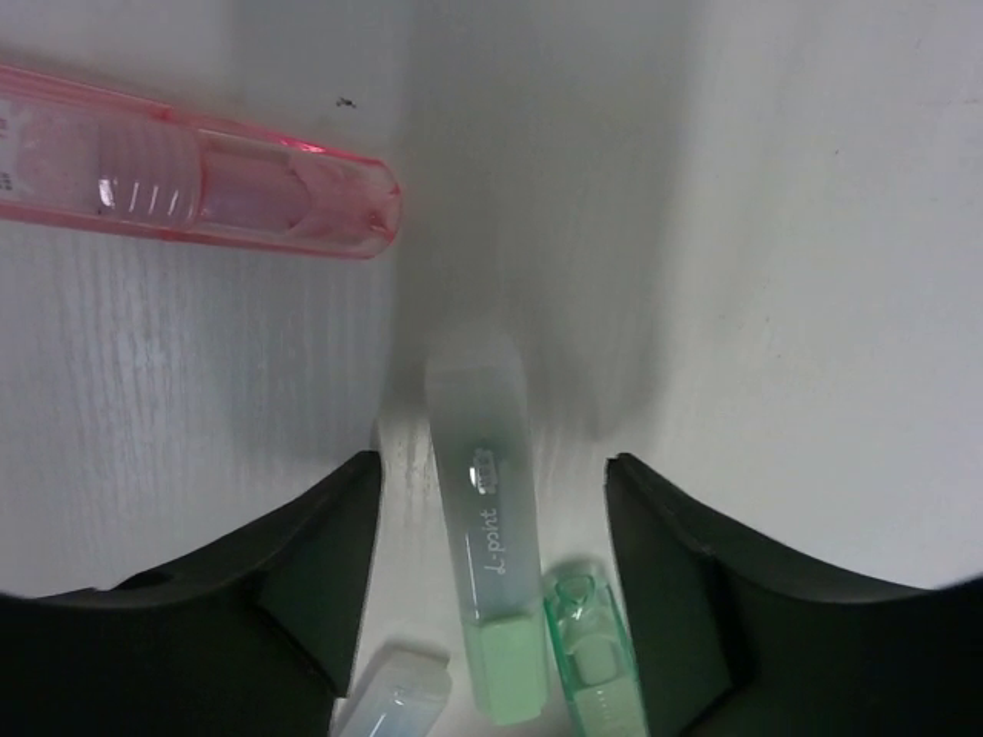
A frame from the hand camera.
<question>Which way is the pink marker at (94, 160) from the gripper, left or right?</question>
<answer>I'd say left.</answer>
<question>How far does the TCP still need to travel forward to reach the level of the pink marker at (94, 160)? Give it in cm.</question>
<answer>2.1 centimetres along the approach axis.</answer>
